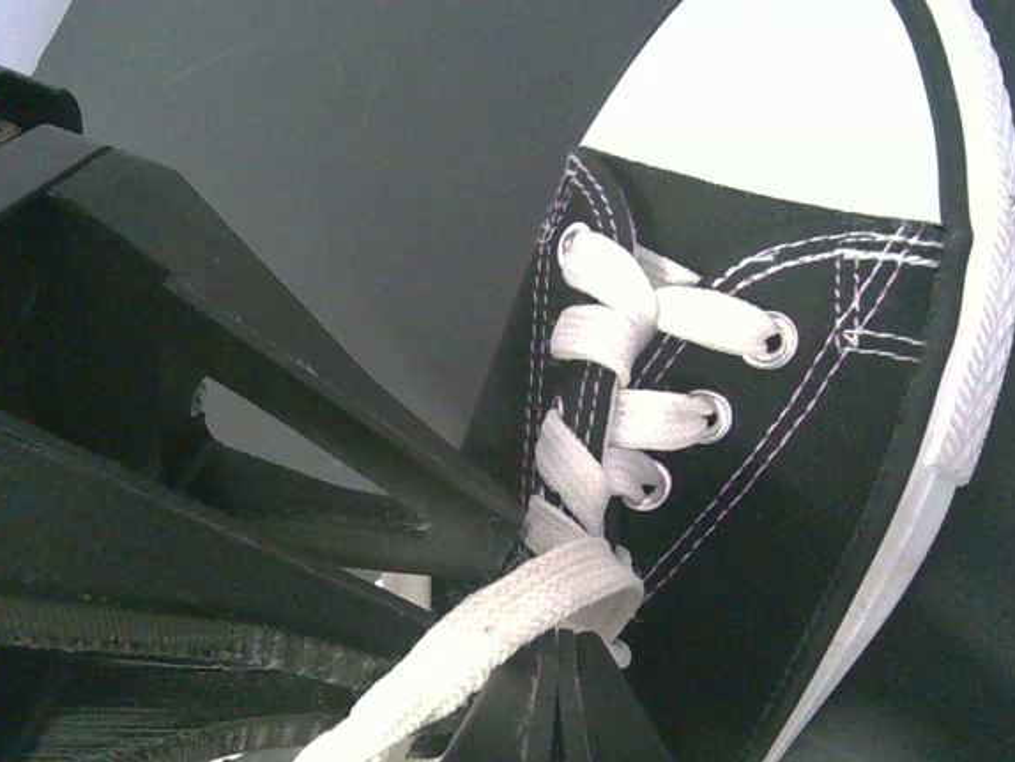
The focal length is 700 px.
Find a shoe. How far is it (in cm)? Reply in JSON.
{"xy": [740, 396], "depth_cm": 11.6}
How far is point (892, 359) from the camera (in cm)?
10.6
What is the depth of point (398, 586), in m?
0.128
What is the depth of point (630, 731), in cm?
6.4
